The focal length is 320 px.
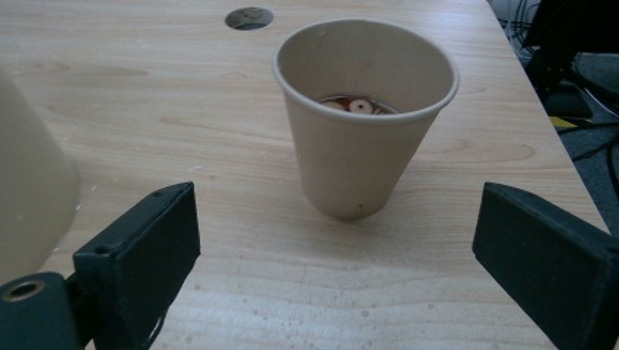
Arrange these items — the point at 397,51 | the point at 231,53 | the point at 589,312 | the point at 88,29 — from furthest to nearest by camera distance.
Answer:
the point at 88,29 → the point at 231,53 → the point at 397,51 → the point at 589,312

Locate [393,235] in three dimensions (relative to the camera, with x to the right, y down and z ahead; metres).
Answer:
(0.046, 0.033, 0.172)

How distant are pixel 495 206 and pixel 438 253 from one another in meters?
0.091

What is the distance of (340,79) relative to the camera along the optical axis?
172 millimetres

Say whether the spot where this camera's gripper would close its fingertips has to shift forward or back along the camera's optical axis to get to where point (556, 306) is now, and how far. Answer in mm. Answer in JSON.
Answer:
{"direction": "back", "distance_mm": 47}

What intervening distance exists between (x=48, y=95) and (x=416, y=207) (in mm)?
287

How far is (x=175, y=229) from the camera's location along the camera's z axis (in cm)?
7.9

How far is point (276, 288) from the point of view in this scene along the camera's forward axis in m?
0.154

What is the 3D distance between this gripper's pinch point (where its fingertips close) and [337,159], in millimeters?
24

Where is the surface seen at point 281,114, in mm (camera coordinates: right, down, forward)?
(-20, -44, 232)

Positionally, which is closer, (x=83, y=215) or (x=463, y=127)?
(x=83, y=215)

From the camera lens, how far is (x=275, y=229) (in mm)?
174

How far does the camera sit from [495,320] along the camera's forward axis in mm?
145

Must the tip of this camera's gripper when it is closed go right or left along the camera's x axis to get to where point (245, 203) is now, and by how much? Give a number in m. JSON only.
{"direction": "left", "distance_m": 0.045}

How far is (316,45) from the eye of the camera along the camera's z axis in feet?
0.506

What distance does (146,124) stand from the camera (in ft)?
0.743

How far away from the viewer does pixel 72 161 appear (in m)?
0.205

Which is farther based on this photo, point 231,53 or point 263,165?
point 231,53

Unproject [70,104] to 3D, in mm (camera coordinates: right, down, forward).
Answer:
(-183, -54, 242)

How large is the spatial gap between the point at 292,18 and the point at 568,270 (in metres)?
0.321

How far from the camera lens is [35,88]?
0.254 metres

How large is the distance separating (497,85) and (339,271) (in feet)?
0.671

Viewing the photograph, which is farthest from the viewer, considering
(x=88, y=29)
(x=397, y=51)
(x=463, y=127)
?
(x=88, y=29)

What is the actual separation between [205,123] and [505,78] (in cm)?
24.2

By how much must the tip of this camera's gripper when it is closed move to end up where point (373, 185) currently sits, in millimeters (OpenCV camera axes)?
(21, -1, 38)

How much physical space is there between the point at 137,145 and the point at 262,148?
85 mm
